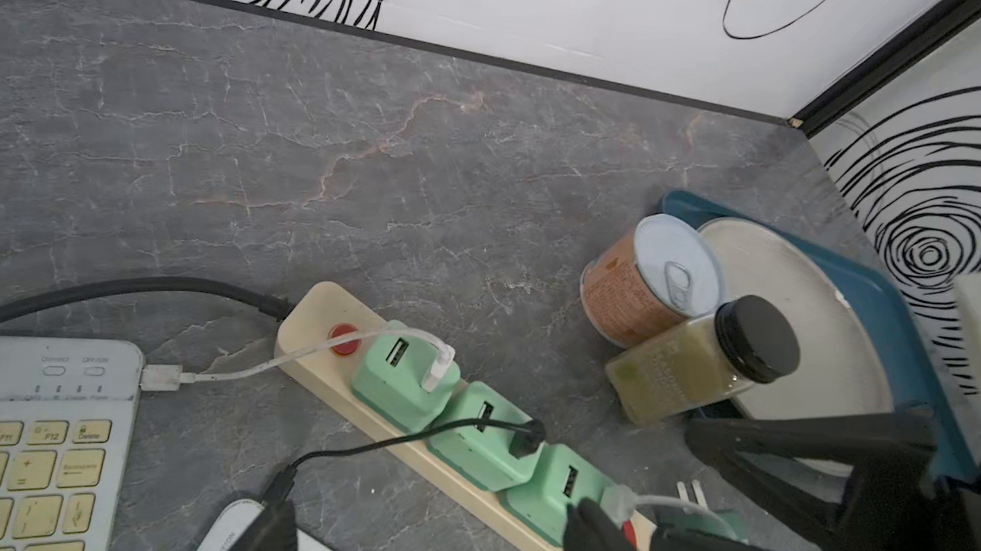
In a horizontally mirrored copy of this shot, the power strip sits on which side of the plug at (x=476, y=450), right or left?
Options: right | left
right

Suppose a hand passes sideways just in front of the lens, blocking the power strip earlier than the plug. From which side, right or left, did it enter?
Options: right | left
left

